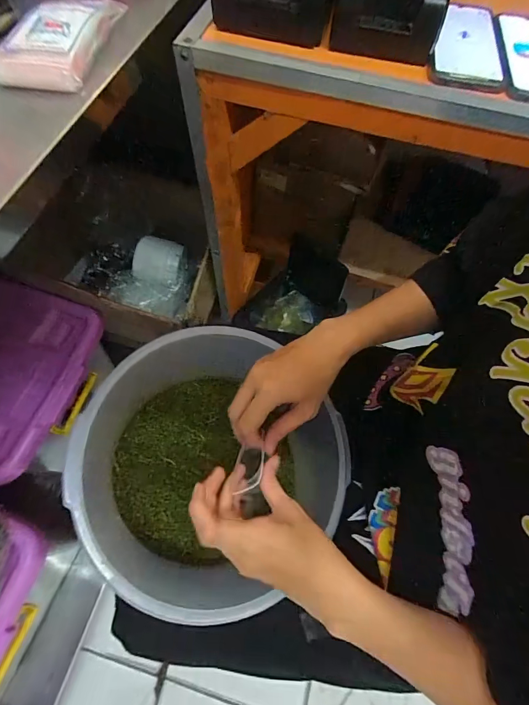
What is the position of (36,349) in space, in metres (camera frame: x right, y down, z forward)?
(-0.460, -0.011, 0.747)

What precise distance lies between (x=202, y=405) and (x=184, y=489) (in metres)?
0.11

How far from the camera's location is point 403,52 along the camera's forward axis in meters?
0.37

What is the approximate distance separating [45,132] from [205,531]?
43.0 cm

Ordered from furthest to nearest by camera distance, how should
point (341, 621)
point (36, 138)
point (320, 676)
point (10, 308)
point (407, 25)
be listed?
point (10, 308)
point (320, 676)
point (36, 138)
point (407, 25)
point (341, 621)

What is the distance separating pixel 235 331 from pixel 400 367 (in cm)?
22.2

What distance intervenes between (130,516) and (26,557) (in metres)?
0.26

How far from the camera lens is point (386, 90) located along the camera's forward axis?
13.97 inches

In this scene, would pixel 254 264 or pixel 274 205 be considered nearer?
pixel 274 205

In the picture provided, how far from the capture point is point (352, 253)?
2.681 feet

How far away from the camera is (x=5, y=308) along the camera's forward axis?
0.71m

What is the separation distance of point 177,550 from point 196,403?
176mm

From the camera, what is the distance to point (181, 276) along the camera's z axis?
830mm

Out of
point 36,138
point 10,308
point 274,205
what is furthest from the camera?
point 274,205

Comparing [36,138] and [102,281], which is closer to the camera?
[36,138]

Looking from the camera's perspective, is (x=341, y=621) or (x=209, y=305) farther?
(x=209, y=305)

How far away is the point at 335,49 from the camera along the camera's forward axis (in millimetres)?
372

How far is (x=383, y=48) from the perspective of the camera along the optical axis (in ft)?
1.20

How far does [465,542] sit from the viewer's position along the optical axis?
32.0 cm

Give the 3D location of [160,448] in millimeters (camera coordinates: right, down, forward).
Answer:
(-140, 126, 512)

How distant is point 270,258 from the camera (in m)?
0.94

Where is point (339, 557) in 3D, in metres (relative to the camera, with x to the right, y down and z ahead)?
(0.061, 0.163, 0.313)

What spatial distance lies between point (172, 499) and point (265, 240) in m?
0.63
